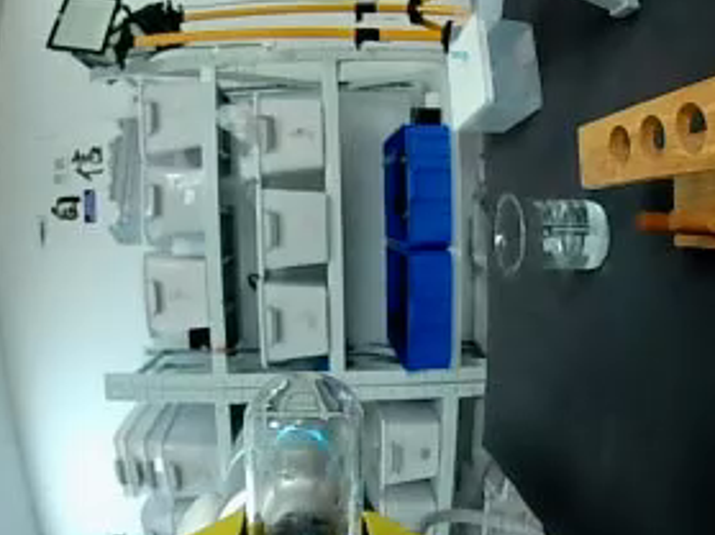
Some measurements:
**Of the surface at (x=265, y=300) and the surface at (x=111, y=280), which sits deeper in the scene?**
the surface at (x=111, y=280)

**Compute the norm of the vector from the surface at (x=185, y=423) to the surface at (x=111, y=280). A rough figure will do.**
80 centimeters

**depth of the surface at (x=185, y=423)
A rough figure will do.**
202 centimeters

